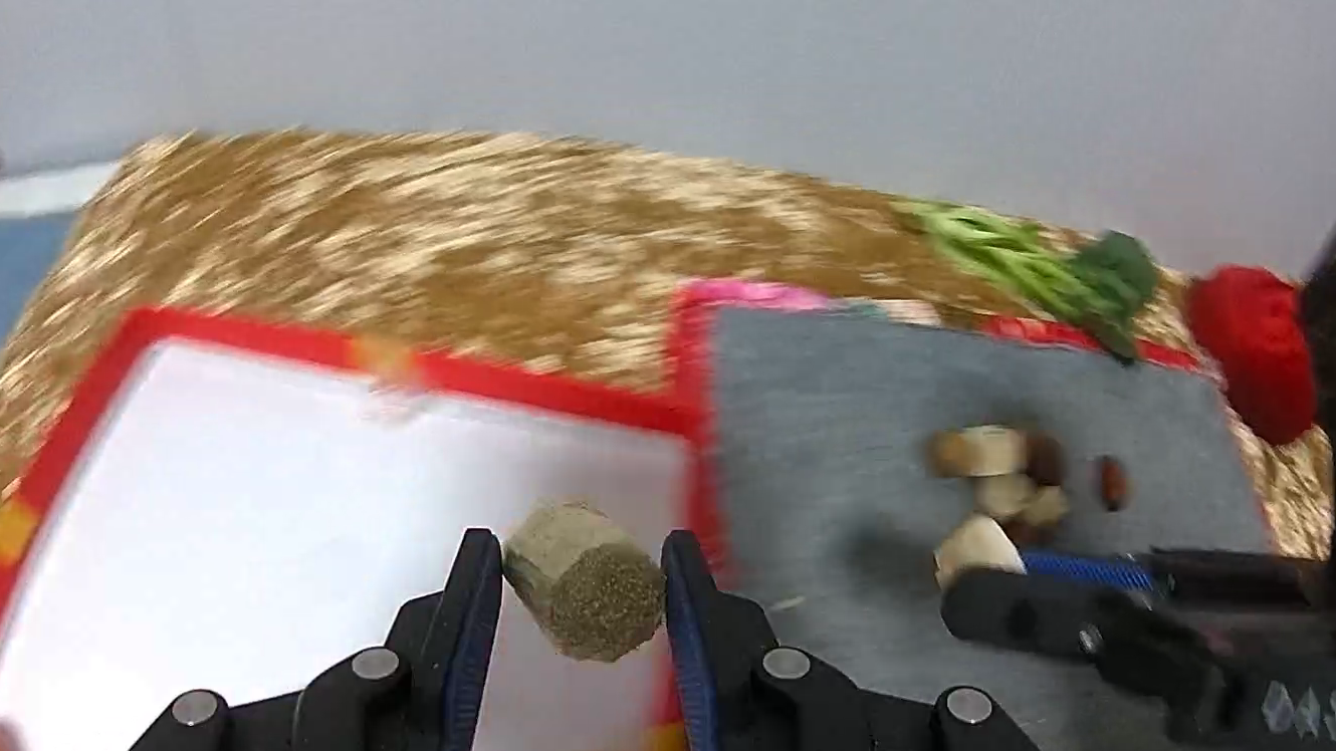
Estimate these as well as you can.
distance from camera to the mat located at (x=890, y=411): 10.1 inches
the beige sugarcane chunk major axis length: 1.4 inches
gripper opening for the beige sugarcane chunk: 1.0 inches
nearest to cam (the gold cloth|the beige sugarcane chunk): the beige sugarcane chunk
